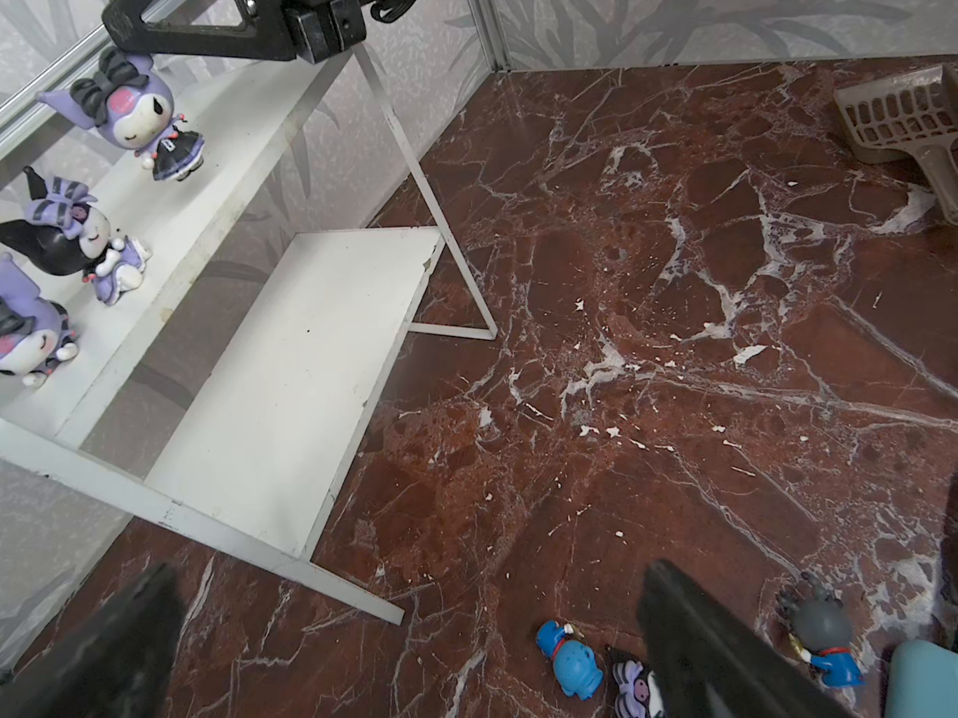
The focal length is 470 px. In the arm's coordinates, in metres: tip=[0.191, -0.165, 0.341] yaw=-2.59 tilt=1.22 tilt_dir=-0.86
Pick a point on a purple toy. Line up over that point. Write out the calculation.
Purple toy: at (633, 697)
Spot straight below the gripper: (611, 711)
Error right in the picture ≈ 0.019 m
Error up in the picture ≈ 0.004 m
Picture right, in the arm's axes = (cos(yaw), sin(yaw)) = (cos(-2.59), sin(-2.59)) = (-0.852, -0.524)
Picture up, in the arm's axes = (-sin(yaw), cos(yaw)) = (0.524, -0.852)
Move = error right · picture right + error up · picture up = 0.019 · (-0.852, -0.524) + 0.004 · (0.524, -0.852) = (-0.014, -0.013) m
Target = tip + move = (0.191, -0.165) + (-0.014, -0.013) = (0.177, -0.178) m
Length of the move = √((-0.014)² + (-0.013)²) = 0.019 m
Lined up already (within 0.02 m)? 0.019 < 0.02, so yes
